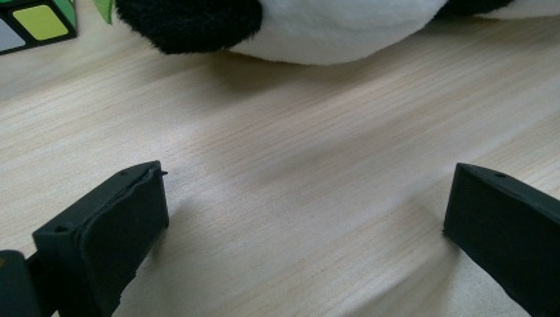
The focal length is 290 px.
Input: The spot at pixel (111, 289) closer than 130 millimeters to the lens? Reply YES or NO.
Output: YES
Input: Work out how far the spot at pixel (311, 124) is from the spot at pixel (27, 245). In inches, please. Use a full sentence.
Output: As the crow flies, the spot at pixel (311, 124) to the spot at pixel (27, 245) is 4.2 inches.
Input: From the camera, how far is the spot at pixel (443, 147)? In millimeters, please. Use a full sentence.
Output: Looking through the camera, the spot at pixel (443, 147) is about 109 millimeters away.
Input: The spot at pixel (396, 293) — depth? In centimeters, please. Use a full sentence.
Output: The camera is separated from the spot at pixel (396, 293) by 8.7 centimeters.
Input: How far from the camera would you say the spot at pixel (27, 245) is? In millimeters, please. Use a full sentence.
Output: The camera sees the spot at pixel (27, 245) at a depth of 94 millimeters.
